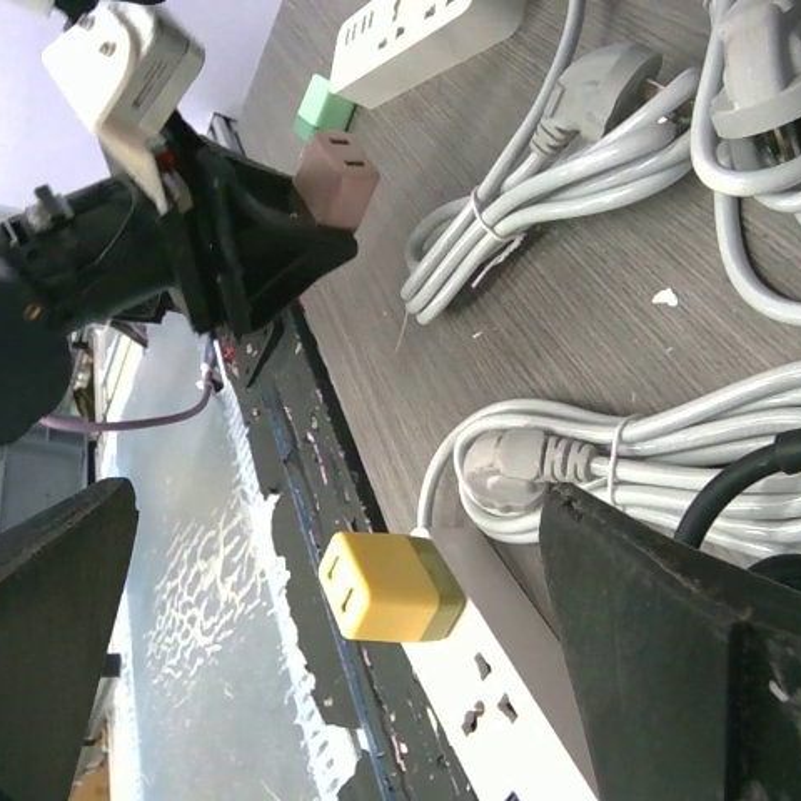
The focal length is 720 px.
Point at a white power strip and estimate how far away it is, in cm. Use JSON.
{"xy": [406, 37], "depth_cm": 39.7}
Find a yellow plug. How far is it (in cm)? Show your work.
Position in the image: (392, 591)
Edges: (322, 587), (458, 587)
Size in pixels = 458 - 322 = 136 px
Physical size ≈ 5.3 cm
Depth = focal length · physical size / size in pixels = 720 · 5.3 / 136 = 28.1 cm
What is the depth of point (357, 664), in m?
0.40
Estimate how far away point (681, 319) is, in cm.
25.2
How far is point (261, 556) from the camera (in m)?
0.53
